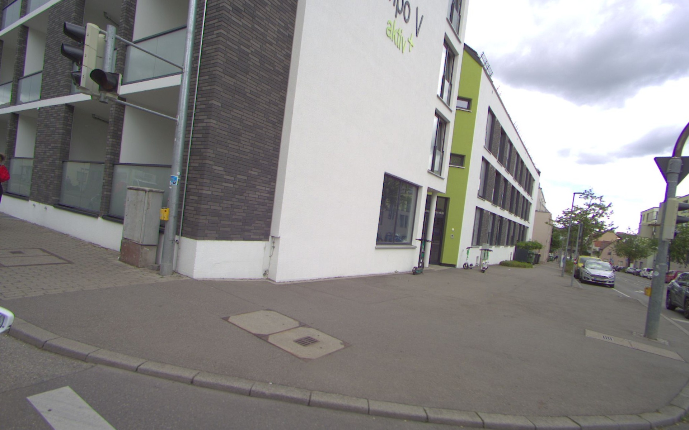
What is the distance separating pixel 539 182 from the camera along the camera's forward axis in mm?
48843

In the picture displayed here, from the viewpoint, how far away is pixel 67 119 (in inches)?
376

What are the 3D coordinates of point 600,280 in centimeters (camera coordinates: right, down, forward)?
(1676, 353, 2336)

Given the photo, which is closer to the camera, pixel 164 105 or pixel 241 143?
pixel 241 143

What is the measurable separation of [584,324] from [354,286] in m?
5.36

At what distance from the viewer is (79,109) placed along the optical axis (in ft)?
32.6

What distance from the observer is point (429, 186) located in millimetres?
14155

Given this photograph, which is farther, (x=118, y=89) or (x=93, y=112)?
(x=93, y=112)

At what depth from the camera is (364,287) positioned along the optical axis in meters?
8.30

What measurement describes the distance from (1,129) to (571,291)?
81.6 feet

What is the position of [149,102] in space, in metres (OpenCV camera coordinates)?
(-4.53, -2.72, 8.19)

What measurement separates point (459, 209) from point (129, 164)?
15547mm

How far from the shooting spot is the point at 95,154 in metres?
11.0

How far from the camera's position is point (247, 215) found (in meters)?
6.86

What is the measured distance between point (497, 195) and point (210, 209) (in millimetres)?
24448

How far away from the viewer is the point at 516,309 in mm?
8692

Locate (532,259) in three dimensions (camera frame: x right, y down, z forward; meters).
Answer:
(19.19, 3.49, 36.45)

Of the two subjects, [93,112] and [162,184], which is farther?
[93,112]

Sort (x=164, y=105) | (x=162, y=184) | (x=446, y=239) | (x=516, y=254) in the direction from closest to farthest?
(x=162, y=184)
(x=164, y=105)
(x=446, y=239)
(x=516, y=254)

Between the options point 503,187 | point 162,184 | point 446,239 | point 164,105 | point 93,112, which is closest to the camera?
point 162,184

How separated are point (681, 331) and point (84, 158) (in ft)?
57.1

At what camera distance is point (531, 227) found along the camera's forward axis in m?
46.4

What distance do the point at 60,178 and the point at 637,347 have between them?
46.0 ft
